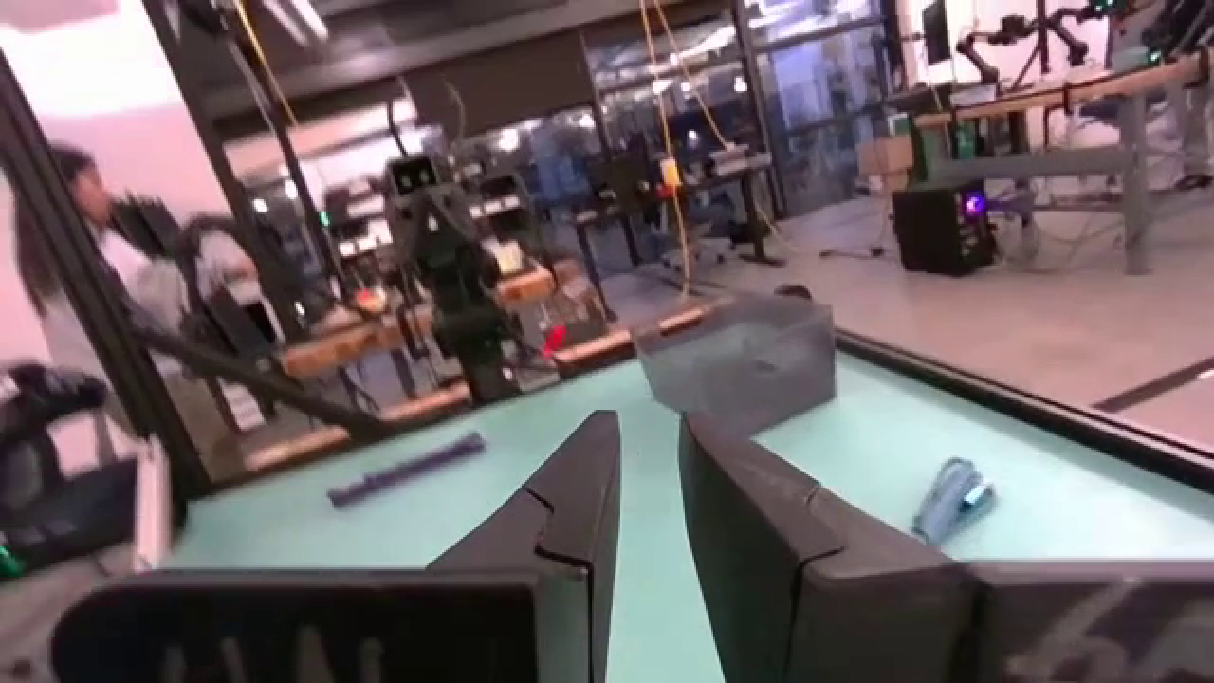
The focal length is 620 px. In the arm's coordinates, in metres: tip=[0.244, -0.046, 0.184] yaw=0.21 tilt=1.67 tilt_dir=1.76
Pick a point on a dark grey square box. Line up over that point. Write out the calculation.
Dark grey square box: pixel (740, 361)
Where the gripper would land: below the picture
Gap right in the picture: about 0.073 m
Gap up in the picture: about 0.384 m
Picture right, in the arm's axes = (cos(yaw), sin(yaw)) = (cos(0.21), sin(0.21)) = (0.978, 0.208)
Picture up, in the arm's axes = (-sin(yaw), cos(yaw)) = (-0.208, 0.978)
Move = gap right * picture right + gap up * picture up = 0.073 * (0.978, 0.208) + 0.384 * (-0.208, 0.978) = (-0.008, 0.391) m
Target = tip + move = (0.244, -0.046) + (-0.008, 0.391) = (0.236, 0.345) m
Distance to move = sqrt((-0.008)^2 + 0.391^2) = 0.391 m
Lined up already (within 0.02 m)? 0.391 >= 0.02, so no
